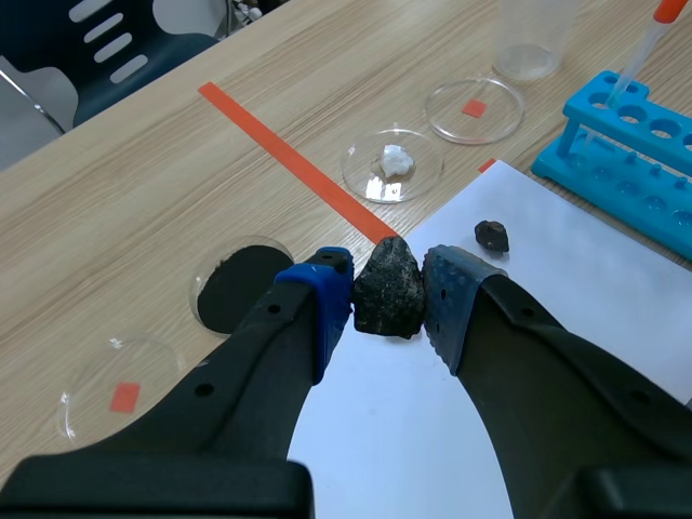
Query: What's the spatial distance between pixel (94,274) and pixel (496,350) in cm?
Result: 37.7 centimetres
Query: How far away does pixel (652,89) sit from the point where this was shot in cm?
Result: 39.6 centimetres
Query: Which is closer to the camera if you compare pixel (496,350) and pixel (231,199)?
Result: Pixel (496,350)
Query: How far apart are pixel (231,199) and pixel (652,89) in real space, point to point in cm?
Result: 40.9 centimetres
